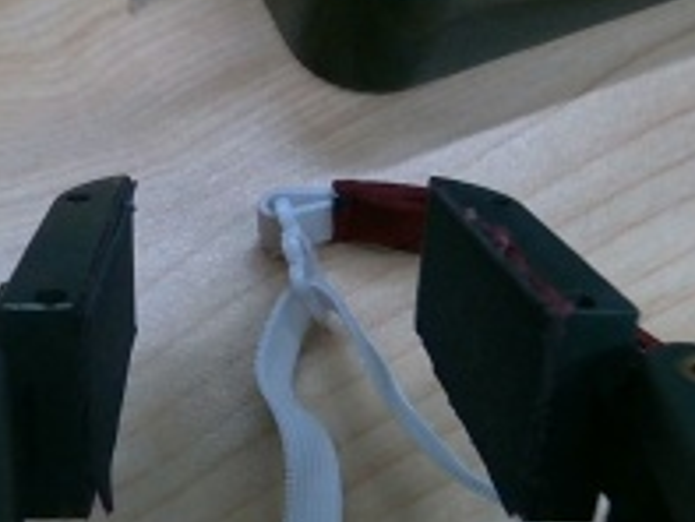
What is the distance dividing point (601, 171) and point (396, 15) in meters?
0.053

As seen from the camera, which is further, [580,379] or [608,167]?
[608,167]

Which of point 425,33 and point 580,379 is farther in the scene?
point 425,33

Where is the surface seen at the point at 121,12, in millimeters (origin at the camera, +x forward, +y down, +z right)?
(149, -51, -46)

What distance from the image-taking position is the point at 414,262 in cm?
14.0

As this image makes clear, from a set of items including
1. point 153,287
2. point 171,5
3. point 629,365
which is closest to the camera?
point 629,365

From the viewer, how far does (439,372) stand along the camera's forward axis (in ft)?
0.329

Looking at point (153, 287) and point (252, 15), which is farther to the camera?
point (252, 15)

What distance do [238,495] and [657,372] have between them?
2.78 inches

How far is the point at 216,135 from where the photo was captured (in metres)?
0.143

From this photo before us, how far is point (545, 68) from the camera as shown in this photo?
0.161m

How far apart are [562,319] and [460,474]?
0.060m

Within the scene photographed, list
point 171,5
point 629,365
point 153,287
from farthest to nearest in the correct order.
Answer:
1. point 171,5
2. point 153,287
3. point 629,365

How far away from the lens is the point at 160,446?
0.397ft

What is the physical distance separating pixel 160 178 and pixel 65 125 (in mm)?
22

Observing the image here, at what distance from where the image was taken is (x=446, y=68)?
15.1 centimetres

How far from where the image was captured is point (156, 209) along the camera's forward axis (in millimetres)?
135

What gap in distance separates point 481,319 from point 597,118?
0.085 meters

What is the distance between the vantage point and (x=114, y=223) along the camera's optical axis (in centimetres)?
8.6

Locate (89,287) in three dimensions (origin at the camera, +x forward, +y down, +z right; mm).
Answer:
(73, 3, -25)

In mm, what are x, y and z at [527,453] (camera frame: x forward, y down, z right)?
(81, 19, 17)

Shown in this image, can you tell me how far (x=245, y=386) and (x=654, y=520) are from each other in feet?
0.229

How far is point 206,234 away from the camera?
0.443ft
